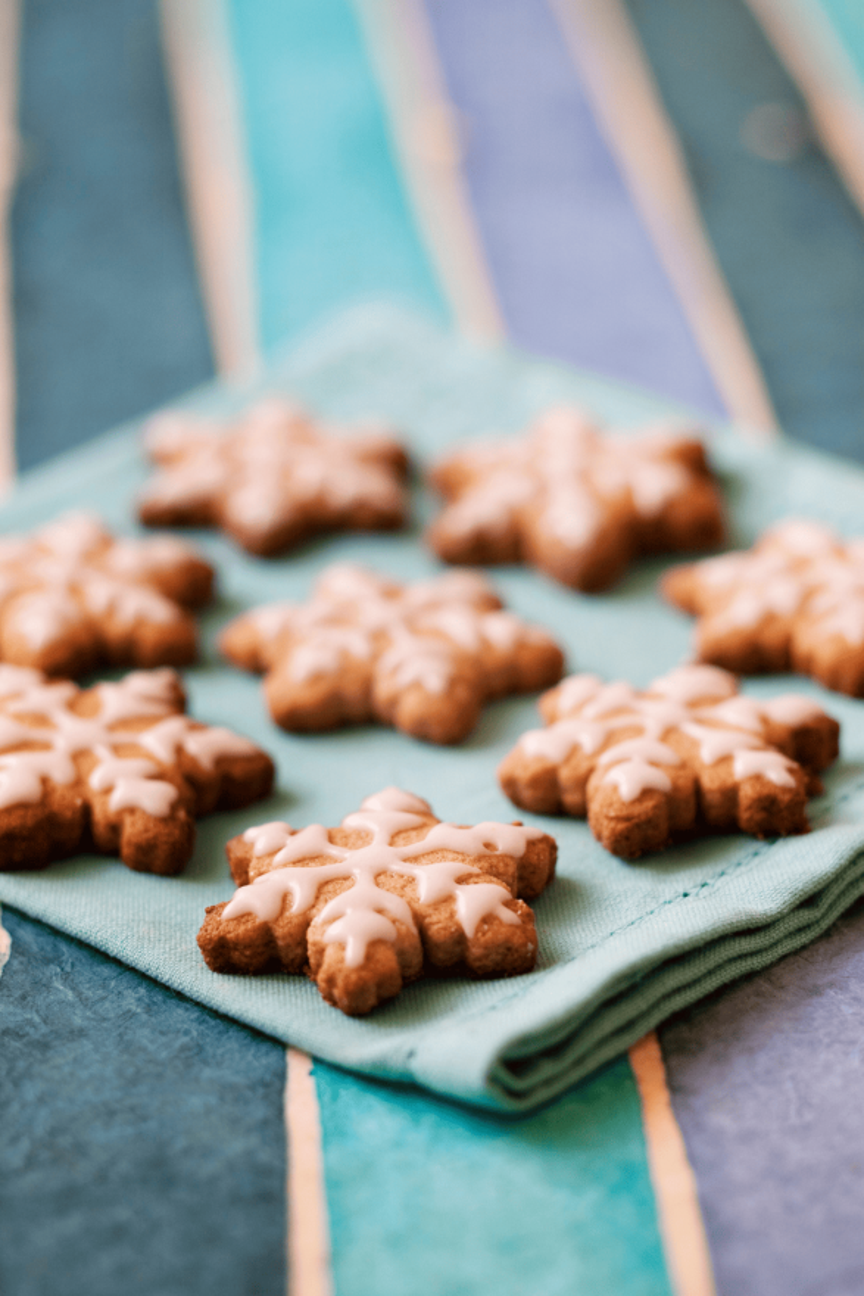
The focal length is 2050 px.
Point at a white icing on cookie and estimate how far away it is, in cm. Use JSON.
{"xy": [370, 865], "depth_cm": 36.8}
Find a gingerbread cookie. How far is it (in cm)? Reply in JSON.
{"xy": [379, 900], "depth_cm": 35.8}
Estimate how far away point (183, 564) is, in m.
0.47
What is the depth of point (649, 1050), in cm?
35.1
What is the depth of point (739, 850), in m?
0.39
